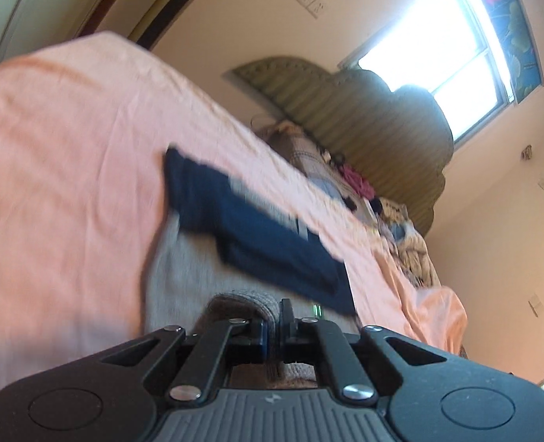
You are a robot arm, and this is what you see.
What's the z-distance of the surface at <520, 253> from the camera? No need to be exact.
172 centimetres.
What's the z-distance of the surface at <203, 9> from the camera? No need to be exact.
106 centimetres.
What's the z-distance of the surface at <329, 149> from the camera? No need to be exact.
168 centimetres.
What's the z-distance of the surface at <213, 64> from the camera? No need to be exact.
126 centimetres.
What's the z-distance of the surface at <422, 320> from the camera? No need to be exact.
86 centimetres.
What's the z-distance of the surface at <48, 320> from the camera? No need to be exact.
16 centimetres.
